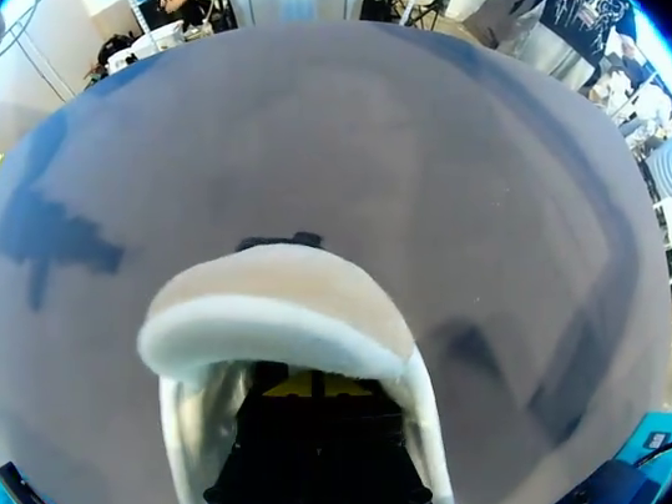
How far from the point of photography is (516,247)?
17.0 centimetres

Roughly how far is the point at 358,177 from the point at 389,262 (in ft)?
0.202

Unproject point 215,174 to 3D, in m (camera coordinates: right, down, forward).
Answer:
(-0.086, -0.057, 0.170)

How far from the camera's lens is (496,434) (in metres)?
0.129

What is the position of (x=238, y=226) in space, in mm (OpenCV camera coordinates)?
(-62, -17, 160)

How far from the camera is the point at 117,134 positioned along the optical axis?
181 millimetres

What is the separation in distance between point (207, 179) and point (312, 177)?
0.249ft

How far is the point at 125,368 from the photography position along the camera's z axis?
0.126 meters

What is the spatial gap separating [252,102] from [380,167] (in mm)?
123

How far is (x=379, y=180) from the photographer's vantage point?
175mm

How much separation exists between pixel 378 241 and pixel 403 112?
121mm

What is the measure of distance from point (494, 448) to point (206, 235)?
10.06 inches

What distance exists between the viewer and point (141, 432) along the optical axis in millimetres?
114

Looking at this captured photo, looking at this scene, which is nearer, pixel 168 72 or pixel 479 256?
pixel 479 256

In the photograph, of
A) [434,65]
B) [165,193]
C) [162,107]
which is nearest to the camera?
[165,193]

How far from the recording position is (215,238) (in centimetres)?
15.7

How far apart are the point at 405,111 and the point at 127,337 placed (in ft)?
0.914

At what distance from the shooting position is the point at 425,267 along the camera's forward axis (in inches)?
6.29

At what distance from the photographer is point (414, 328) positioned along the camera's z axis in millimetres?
149

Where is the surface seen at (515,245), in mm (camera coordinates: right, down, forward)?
(139, -7, 170)

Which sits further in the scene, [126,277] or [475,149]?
[475,149]

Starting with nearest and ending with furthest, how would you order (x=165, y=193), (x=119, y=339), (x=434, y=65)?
(x=119, y=339)
(x=165, y=193)
(x=434, y=65)

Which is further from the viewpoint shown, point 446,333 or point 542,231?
point 542,231
